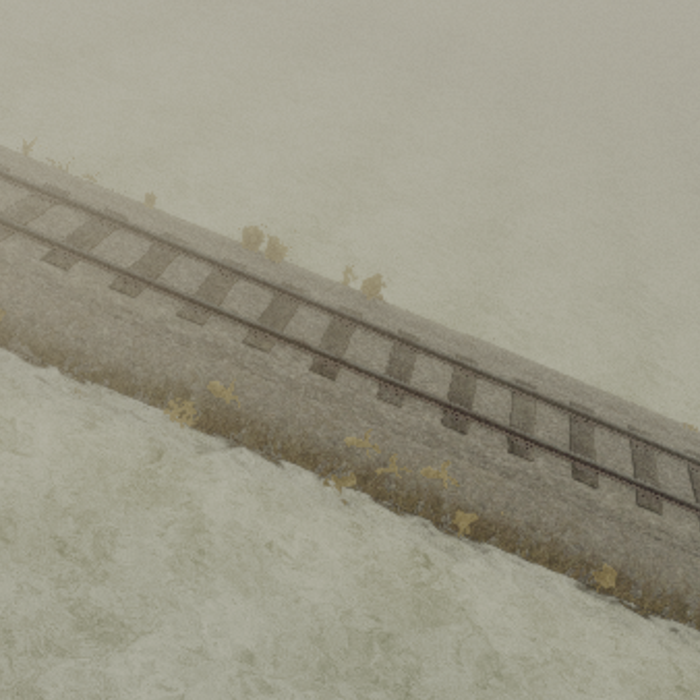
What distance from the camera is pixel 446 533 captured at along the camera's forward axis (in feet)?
39.4

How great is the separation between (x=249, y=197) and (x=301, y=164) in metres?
3.58

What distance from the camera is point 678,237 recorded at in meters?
29.3

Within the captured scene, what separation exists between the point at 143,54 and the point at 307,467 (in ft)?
64.8

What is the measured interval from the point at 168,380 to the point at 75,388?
1.73 m

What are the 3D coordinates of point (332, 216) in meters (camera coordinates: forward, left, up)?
(21.09, 0.55, 4.04)

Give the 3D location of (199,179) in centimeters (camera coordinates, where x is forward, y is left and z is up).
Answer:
(2029, 447, 496)

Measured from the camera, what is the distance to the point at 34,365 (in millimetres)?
12127

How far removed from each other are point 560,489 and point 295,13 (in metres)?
30.3

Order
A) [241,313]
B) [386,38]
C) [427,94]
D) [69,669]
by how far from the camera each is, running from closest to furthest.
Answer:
[69,669]
[241,313]
[427,94]
[386,38]

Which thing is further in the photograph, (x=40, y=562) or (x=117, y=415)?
(x=117, y=415)

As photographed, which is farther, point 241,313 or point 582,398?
point 582,398

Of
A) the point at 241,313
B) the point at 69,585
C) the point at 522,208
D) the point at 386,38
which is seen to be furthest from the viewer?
the point at 386,38

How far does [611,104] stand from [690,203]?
1275 centimetres

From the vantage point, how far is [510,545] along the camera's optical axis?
39.3 ft

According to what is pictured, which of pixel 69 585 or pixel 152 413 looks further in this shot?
pixel 152 413

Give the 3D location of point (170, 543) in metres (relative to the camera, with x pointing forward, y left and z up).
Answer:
(10.69, 2.97, -3.23)

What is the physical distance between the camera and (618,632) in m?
12.0

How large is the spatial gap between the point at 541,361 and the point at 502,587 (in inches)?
317

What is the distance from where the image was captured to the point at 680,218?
3110 centimetres

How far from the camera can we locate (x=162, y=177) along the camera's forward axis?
19.7 m

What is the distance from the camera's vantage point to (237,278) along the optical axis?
48.0 ft

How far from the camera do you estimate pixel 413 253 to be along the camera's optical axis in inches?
823
